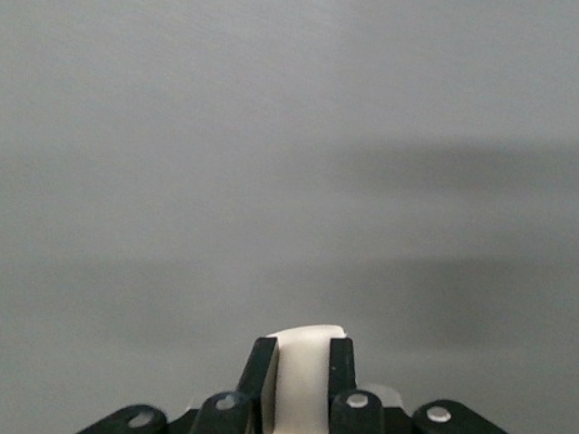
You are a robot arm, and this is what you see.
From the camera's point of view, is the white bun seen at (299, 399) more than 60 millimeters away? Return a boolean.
true
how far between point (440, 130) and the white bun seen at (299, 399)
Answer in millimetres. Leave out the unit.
196
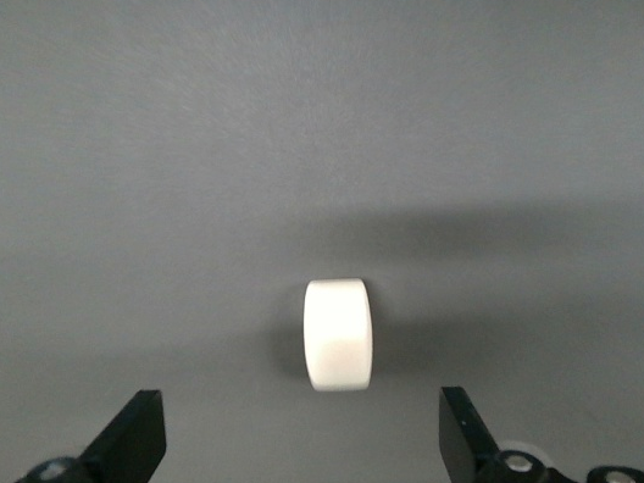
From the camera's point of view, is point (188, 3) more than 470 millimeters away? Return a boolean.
false
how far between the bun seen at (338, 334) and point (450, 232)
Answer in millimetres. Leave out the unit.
89
